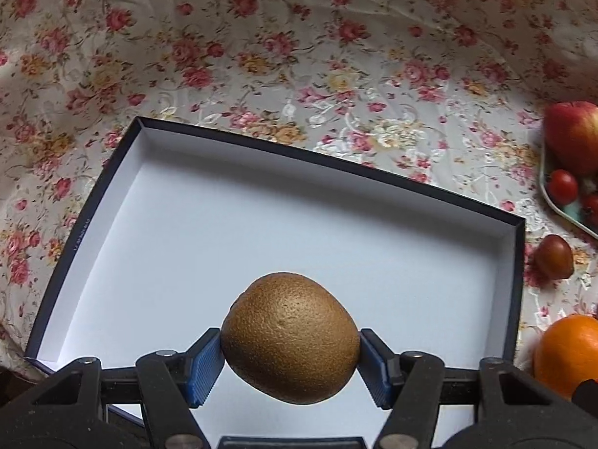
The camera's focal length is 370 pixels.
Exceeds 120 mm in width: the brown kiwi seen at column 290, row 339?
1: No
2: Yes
1
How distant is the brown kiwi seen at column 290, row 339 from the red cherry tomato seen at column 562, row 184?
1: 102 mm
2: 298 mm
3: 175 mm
2
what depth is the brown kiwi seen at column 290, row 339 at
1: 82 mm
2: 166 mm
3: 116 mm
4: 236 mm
3
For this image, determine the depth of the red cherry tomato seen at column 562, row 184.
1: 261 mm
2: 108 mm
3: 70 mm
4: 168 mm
1
